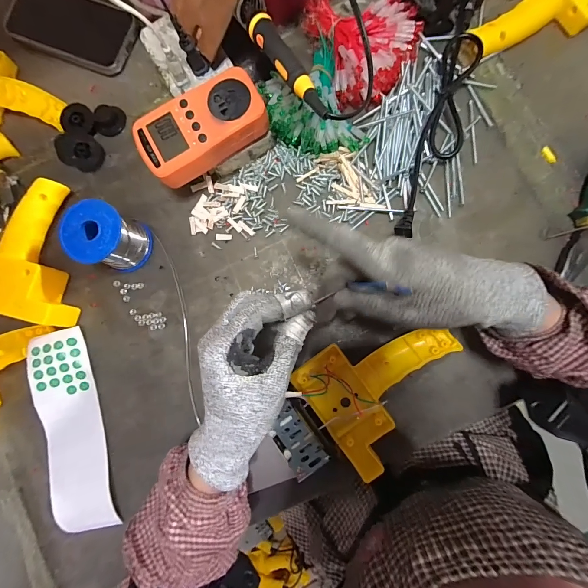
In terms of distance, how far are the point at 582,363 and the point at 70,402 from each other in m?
0.477

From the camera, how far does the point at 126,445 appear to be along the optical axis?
0.338 m

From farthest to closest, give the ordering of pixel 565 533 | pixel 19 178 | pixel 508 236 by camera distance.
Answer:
pixel 19 178
pixel 508 236
pixel 565 533

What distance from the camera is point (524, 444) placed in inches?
17.68

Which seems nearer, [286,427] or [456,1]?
[286,427]

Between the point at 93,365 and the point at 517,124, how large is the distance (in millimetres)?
547

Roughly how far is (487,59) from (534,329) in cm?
32.2

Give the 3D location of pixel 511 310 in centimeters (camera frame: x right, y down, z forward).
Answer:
(15.4, 1.2, 21.8)

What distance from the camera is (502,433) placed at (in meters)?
0.472

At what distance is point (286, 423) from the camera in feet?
1.021

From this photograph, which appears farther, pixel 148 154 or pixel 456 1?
pixel 456 1

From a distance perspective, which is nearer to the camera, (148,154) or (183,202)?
(148,154)

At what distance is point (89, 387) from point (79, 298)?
10.3 cm

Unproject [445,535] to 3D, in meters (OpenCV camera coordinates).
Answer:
(0.123, 0.195, 0.248)

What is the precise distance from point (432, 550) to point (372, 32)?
49.4 cm

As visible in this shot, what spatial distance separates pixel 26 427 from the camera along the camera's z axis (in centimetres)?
34.6

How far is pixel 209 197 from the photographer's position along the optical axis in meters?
0.353

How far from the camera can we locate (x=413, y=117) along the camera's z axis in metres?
0.340

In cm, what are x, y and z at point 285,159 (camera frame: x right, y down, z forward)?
(-1.0, -15.4, 35.1)

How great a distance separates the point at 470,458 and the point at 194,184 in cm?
50.5

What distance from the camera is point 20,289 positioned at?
317 mm

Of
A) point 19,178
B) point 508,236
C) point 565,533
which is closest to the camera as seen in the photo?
point 565,533

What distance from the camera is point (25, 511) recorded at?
341mm
